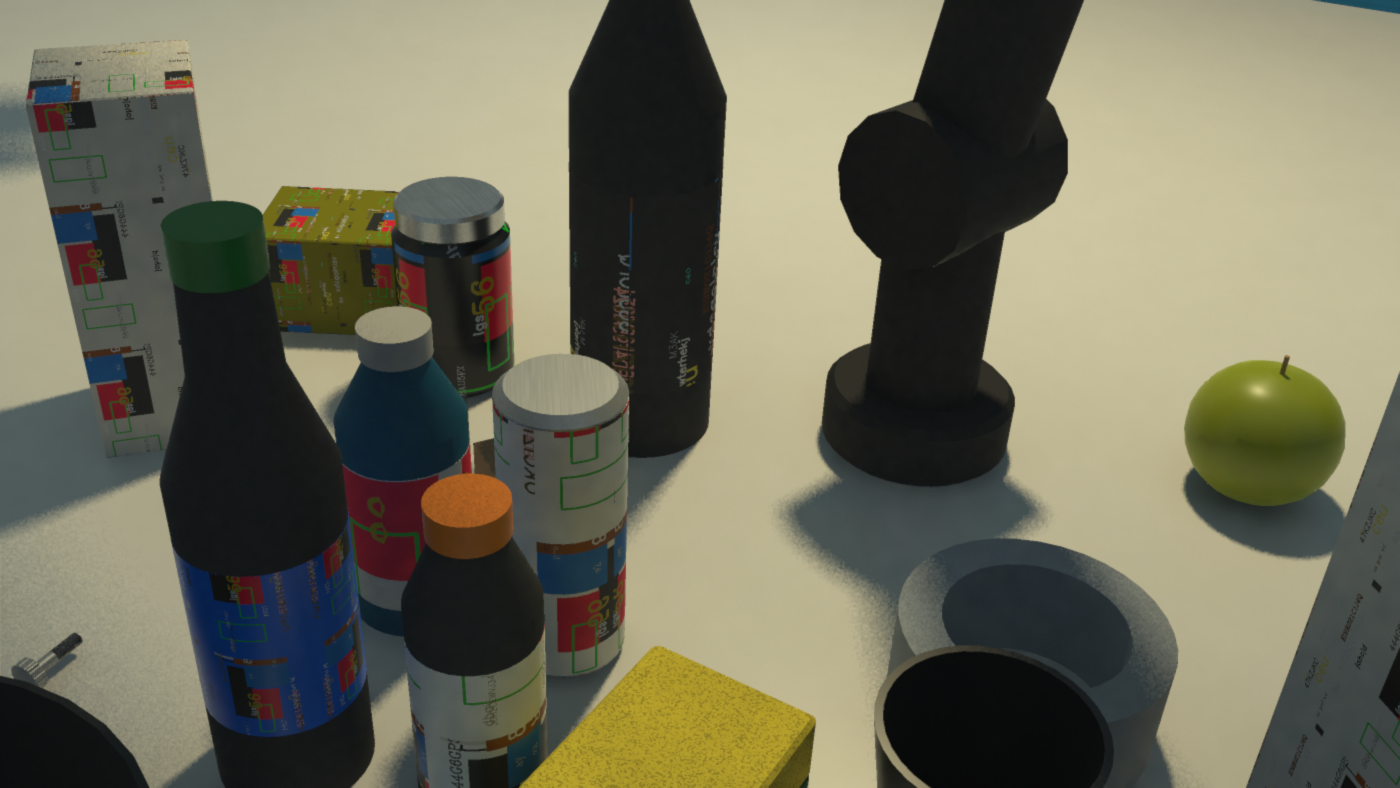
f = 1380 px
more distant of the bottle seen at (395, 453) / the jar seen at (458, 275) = jar
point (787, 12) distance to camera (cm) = 140.2
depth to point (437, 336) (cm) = 73.9
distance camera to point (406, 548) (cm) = 57.7
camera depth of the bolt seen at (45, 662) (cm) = 56.8
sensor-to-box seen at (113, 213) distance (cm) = 64.1
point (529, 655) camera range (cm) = 47.9
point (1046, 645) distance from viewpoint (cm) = 60.7
